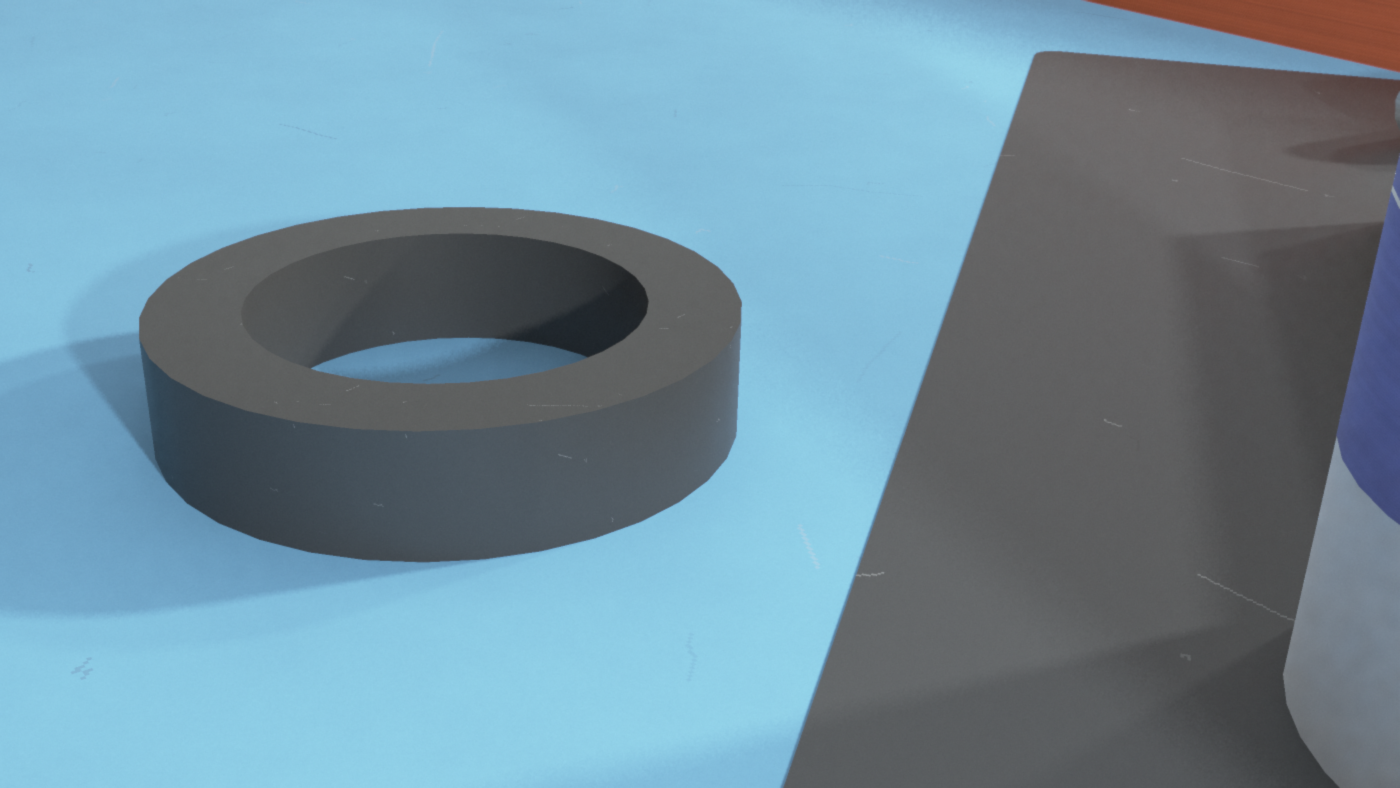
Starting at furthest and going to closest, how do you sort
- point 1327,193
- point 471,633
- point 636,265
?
point 1327,193
point 636,265
point 471,633

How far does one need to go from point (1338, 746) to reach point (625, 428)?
118 millimetres

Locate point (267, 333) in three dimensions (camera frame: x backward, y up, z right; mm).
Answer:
(-306, 12, -85)

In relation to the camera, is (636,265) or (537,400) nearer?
(537,400)

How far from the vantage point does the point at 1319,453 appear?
30.0 centimetres

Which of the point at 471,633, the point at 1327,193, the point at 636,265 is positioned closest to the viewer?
the point at 471,633

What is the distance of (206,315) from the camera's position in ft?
0.935

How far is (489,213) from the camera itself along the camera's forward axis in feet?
1.121

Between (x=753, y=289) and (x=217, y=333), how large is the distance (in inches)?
5.38

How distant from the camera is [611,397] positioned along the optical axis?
25.8 cm

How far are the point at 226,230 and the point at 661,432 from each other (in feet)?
0.597

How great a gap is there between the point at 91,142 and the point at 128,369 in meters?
0.174

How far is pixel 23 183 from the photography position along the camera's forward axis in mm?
428

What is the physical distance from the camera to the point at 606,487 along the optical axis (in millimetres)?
261

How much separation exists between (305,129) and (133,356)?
0.175 meters

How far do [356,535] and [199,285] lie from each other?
0.074 m

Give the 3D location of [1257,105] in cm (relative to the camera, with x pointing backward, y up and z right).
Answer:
(-54.5, 10.1, 19.5)

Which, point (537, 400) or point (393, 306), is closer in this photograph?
point (537, 400)

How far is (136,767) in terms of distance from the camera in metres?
0.206

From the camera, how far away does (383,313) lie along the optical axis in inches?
13.05

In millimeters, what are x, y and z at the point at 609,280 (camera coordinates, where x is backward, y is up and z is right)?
(-319, 23, -19)

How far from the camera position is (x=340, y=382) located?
0.260 meters
